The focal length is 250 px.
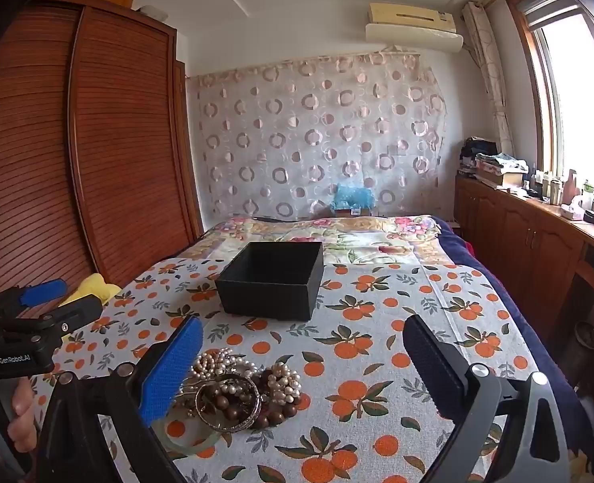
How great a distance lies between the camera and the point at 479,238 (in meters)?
1.509

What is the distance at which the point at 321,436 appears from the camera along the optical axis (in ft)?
0.519

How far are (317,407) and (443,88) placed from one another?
240.9cm

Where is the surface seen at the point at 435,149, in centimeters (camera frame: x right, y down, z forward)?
(119.3, -81.3, 178.8)

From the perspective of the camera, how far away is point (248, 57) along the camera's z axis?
1.792 meters

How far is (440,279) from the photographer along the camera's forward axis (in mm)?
346

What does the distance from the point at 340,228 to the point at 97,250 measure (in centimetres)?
124.4

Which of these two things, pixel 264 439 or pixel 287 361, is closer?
pixel 264 439

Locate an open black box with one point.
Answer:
(271, 280)

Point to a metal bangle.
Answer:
(229, 404)

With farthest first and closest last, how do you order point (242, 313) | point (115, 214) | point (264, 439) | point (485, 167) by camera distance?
point (485, 167) → point (115, 214) → point (242, 313) → point (264, 439)

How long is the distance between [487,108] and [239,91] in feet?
7.585

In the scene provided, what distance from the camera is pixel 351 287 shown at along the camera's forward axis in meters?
0.365

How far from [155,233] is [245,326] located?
1.063 m

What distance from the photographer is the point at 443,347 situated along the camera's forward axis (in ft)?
0.233

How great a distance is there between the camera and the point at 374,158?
6.471 feet

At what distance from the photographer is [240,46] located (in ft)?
5.754

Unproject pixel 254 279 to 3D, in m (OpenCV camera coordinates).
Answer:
(-0.073, 0.065, 0.416)

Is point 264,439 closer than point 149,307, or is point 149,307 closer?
point 264,439
